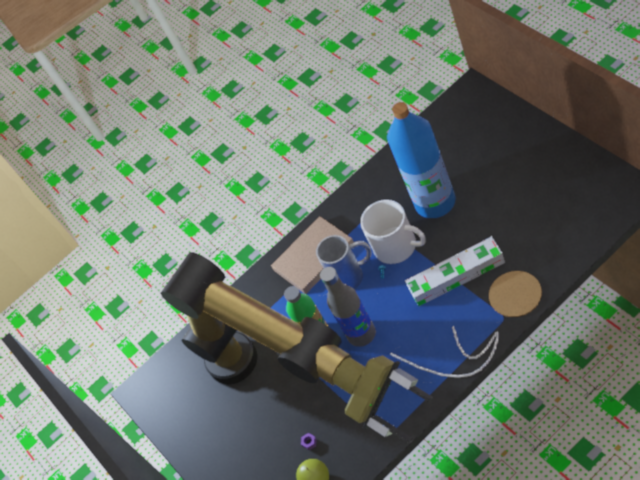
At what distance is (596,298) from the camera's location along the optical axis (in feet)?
9.373

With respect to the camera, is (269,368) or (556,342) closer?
(269,368)

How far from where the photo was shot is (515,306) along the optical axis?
217.8 centimetres

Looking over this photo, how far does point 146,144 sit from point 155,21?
1.860 ft

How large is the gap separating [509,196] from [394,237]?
26.9 centimetres

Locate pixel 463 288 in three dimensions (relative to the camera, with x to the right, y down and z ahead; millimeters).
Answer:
(286, 97, 2241)

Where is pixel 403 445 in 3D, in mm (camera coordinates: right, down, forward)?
(156, 383, 2094)

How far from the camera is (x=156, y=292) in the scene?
330.0cm

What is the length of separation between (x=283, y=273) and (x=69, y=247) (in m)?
1.305

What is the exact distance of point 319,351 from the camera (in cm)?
197.1

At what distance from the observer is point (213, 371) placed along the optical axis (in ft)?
7.449

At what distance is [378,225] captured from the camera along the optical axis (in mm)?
2350

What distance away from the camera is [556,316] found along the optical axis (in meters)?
2.863

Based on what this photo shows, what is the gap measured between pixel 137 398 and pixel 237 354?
0.810ft

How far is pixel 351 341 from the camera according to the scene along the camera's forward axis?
2.230 m

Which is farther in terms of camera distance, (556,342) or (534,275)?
(556,342)

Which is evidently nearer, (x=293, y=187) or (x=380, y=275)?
(x=380, y=275)

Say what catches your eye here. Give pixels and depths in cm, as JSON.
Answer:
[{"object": "bottle", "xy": [348, 309], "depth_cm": 212.7}]
